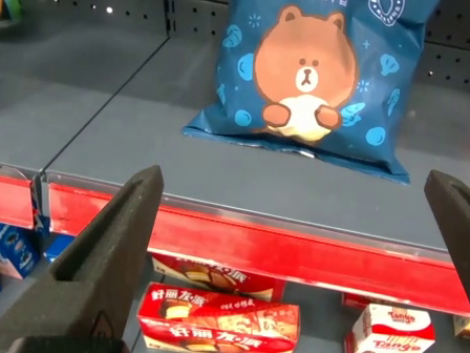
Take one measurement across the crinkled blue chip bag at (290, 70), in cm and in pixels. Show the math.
True span ≈ 17.0 cm
Edges: (218, 59), (410, 89)
Span in the image = √((410 − 218)² + (89 − 59)²) = 194 px
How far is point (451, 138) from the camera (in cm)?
38.1
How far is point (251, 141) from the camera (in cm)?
31.7
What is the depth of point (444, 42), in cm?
45.5
